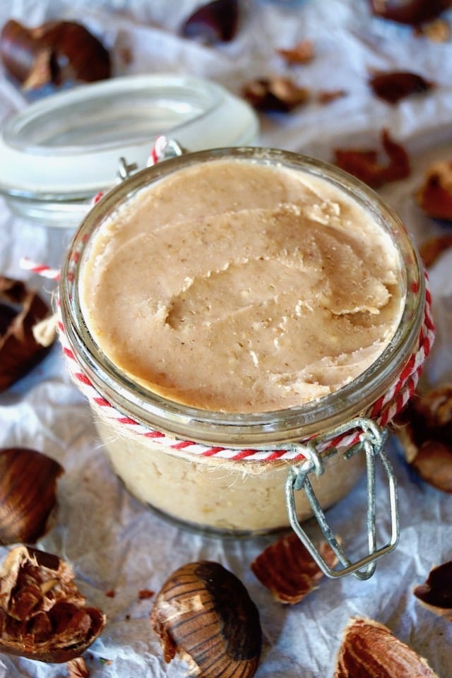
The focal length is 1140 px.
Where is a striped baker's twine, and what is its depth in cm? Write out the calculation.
Location: (266, 455)
Endpoints: (77, 385), (405, 402)
Size in pixels = sqrt((405 - 77)**2 + (402 - 385)**2) = 328 px
True size ~ 7.6 cm
Depth = focal length * true size / size in pixels = 1140 * 7.6 / 328 = 26.4 cm
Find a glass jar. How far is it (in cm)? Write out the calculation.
Location: (250, 444)
Endpoints: (66, 257), (395, 518)
Size in pixels = sqrt((395 - 66)**2 + (518 - 257)**2) = 420 px
True size ~ 9.8 cm
Depth = focal length * true size / size in pixels = 1140 * 9.8 / 420 = 26.6 cm
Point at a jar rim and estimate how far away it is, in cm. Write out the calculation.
Location: (251, 421)
Endpoints: (65, 330), (421, 319)
Size in pixels = sqrt((421 - 65)**2 + (330 - 319)**2) = 356 px
True size ~ 8.1 cm
Depth = focal length * true size / size in pixels = 1140 * 8.1 / 356 = 25.9 cm
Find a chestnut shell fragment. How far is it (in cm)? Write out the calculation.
Location: (291, 568)
Endpoints: (256, 576), (337, 557)
Size in pixels = sqrt((337 - 256)**2 + (576 - 557)**2) = 83 px
True size ~ 2.1 cm
Depth = focal length * true size / size in pixels = 1140 * 2.1 / 83 = 28.8 cm
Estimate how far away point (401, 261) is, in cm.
27.9
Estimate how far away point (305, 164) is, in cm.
29.8
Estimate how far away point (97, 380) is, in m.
0.26
